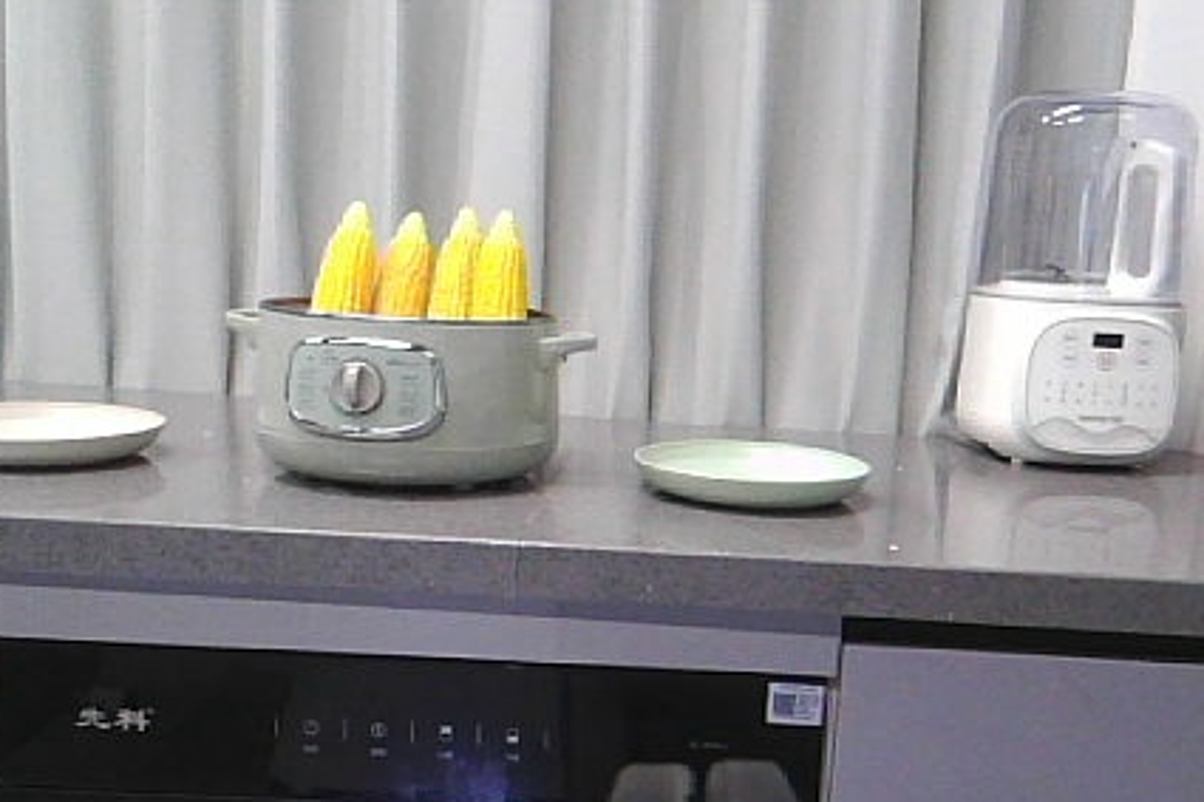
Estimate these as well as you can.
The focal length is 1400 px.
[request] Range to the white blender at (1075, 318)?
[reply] 135.2 centimeters
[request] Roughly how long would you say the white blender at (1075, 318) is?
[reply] 35.6 centimeters
